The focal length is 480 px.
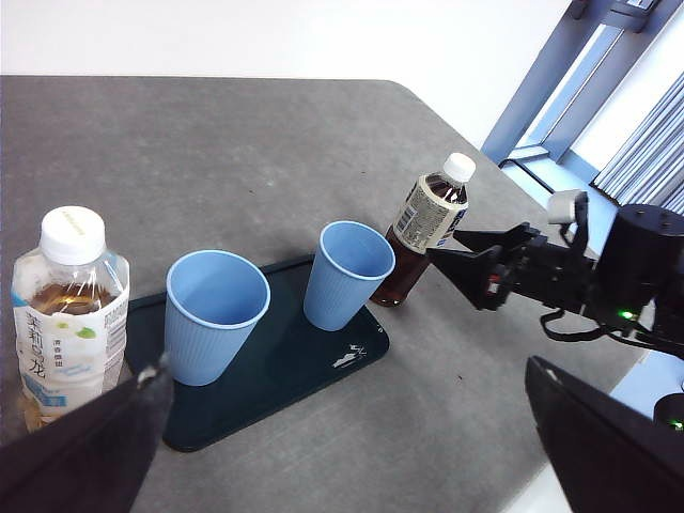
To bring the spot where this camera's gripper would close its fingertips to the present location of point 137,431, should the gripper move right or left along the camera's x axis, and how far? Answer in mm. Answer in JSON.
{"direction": "left", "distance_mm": 47}

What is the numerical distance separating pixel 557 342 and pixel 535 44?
1010mm

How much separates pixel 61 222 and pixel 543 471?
512mm

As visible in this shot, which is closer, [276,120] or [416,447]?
[416,447]

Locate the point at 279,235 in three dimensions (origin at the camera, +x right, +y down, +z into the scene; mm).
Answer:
(-93, -28, 637)

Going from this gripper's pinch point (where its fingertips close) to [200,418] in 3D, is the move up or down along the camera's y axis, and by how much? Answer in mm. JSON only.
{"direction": "down", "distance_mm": 111}

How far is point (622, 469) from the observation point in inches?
3.28

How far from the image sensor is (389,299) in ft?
1.985

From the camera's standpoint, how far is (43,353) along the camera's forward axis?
0.949 feet

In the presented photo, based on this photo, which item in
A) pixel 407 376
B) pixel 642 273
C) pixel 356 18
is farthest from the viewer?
pixel 356 18

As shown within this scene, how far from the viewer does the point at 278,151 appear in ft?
2.523

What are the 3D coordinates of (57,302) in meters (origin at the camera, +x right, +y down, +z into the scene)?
(-0.162, 0.025, 0.271)

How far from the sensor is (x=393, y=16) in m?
0.980

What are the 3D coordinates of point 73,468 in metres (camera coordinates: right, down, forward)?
(-0.049, 0.037, 0.086)

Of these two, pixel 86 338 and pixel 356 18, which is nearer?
pixel 86 338

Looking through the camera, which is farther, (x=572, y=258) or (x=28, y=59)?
(x=28, y=59)

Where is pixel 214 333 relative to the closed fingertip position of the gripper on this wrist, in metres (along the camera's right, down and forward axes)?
(-0.105, 0.030, 0.251)

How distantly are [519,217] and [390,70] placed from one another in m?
0.456

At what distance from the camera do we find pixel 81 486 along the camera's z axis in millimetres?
88

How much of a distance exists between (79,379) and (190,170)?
1.309 ft

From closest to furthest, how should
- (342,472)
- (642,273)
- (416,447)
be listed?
1. (642,273)
2. (342,472)
3. (416,447)

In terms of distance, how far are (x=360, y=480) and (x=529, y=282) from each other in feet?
0.801

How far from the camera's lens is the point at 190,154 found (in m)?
0.681

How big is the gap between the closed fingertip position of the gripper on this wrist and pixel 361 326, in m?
0.452

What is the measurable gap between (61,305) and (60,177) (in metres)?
0.358

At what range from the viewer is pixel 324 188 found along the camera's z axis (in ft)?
2.451

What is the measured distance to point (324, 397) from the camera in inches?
19.26
